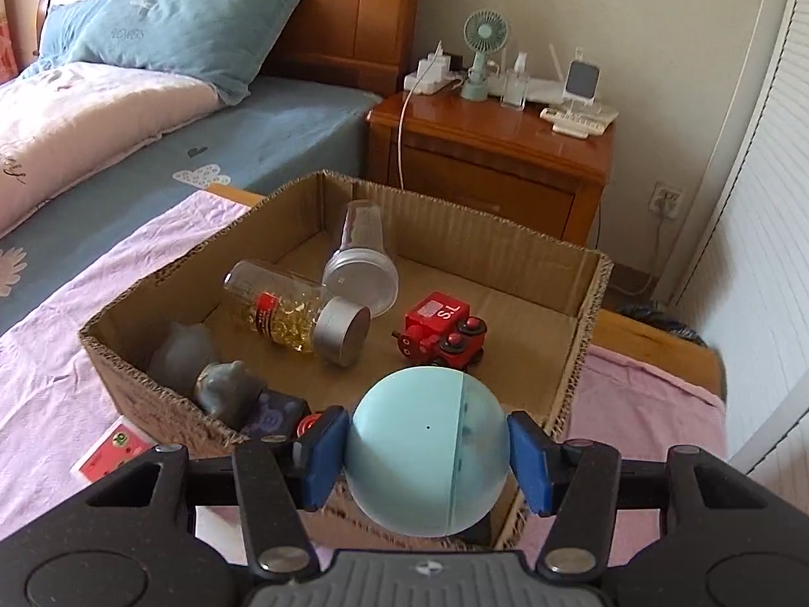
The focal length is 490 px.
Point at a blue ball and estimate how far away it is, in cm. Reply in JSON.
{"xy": [423, 449], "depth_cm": 11.3}
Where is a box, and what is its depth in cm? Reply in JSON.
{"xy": [139, 380], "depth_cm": 20.4}
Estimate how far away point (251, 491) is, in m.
0.073
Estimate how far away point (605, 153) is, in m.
0.871
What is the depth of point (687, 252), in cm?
118.1
